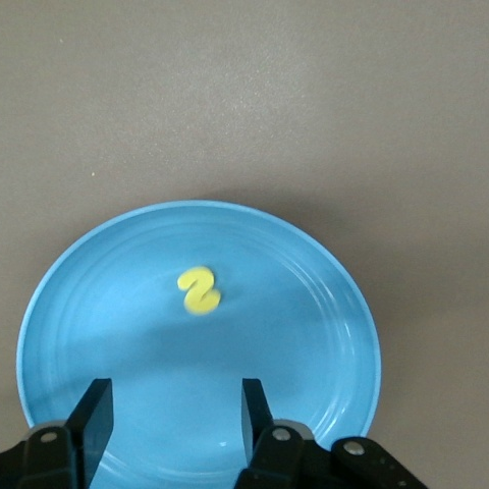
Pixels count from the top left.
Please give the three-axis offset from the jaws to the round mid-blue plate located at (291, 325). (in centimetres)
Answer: 6.2 cm right, 1.4 cm up, 6.0 cm forward
